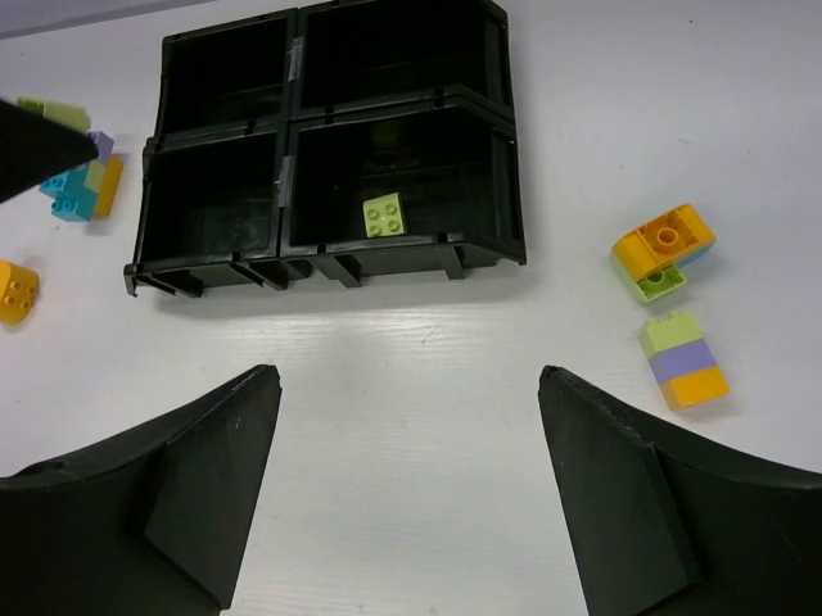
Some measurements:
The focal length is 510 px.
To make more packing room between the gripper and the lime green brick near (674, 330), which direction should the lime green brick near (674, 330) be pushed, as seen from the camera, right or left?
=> right
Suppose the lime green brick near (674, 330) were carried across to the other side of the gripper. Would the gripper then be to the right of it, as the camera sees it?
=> yes
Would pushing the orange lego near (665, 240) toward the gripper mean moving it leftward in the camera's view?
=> yes
